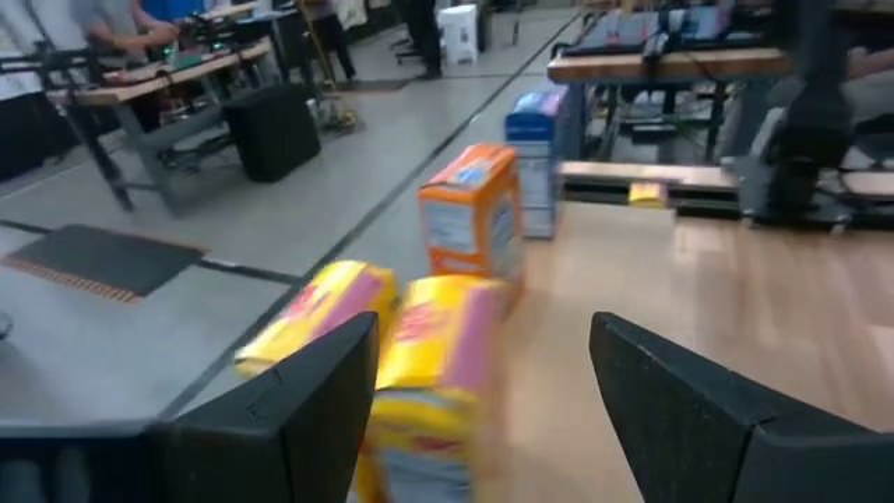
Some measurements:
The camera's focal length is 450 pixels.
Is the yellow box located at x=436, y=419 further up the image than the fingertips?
Nope.
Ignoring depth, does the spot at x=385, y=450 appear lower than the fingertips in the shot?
Yep.
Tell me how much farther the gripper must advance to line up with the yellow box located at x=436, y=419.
The yellow box located at x=436, y=419 is 26mm ahead.
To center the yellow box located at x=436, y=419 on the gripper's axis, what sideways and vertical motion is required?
It's 15mm to the left and 47mm down.
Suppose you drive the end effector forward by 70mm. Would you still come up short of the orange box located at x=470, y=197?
Yep
